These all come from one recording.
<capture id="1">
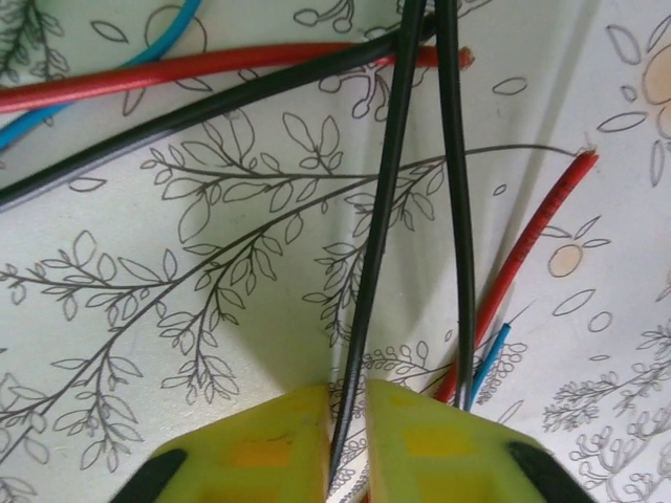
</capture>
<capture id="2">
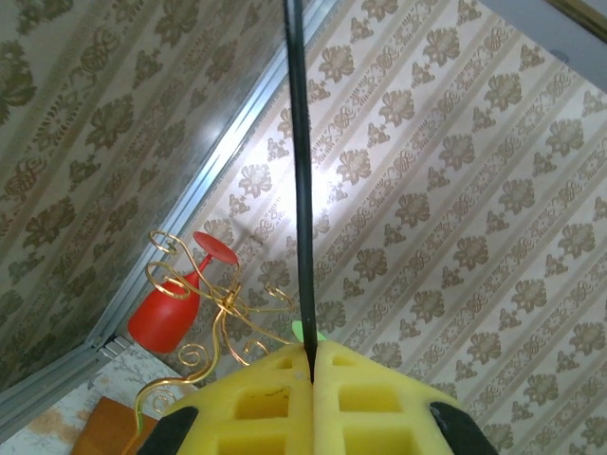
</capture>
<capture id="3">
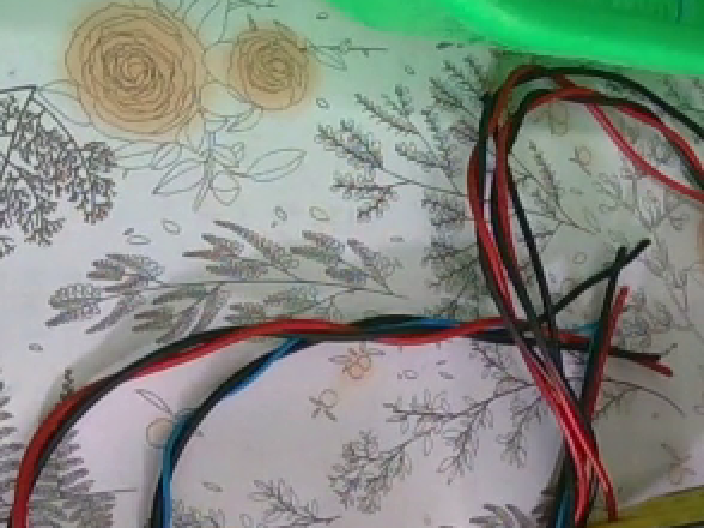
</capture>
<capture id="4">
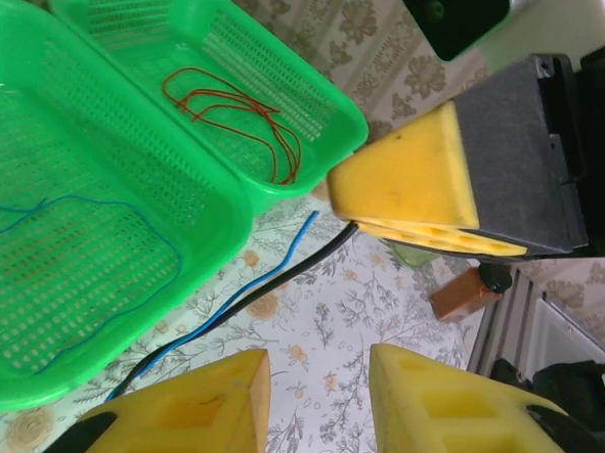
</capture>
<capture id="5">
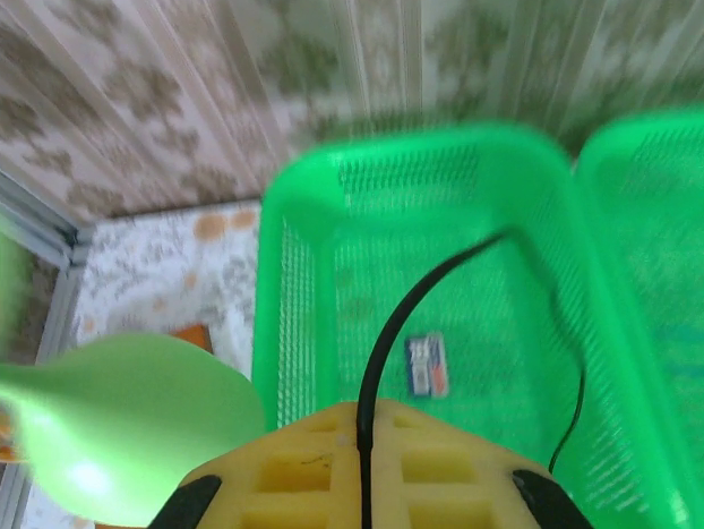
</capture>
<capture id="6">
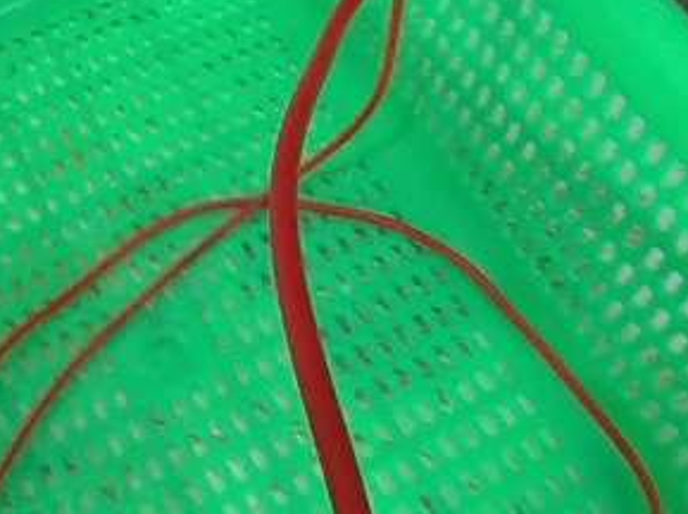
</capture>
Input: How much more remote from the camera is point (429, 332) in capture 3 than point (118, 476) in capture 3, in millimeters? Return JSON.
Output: {"estimate_mm": 47}
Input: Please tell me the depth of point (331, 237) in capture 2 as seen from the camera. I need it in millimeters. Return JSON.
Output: {"estimate_mm": 733}
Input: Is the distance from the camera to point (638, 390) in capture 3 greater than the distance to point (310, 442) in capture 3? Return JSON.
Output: {"estimate": true}
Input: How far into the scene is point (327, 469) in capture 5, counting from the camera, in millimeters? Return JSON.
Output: {"estimate_mm": 70}
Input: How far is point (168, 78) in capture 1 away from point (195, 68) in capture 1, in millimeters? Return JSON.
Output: {"estimate_mm": 4}
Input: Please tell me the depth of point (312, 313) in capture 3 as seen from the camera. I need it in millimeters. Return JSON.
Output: {"estimate_mm": 297}
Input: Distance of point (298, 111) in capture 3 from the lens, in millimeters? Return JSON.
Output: {"estimate_mm": 303}
